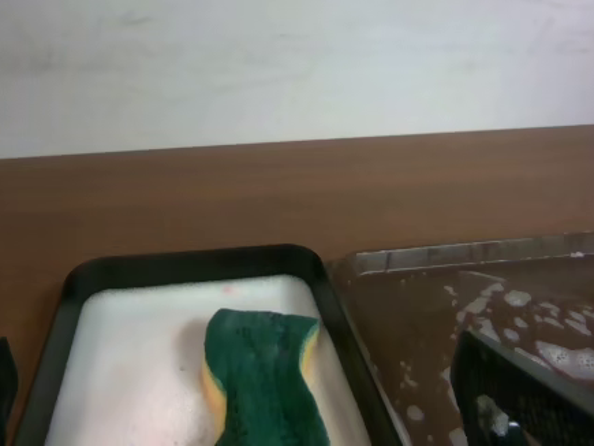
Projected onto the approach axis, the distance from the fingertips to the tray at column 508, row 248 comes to 26.6 cm.
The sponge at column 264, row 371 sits 17.6 cm from the gripper's fingertips.
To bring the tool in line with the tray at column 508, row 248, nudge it right.
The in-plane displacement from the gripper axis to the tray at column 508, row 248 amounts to 24.5 cm right and 14.0 cm down.
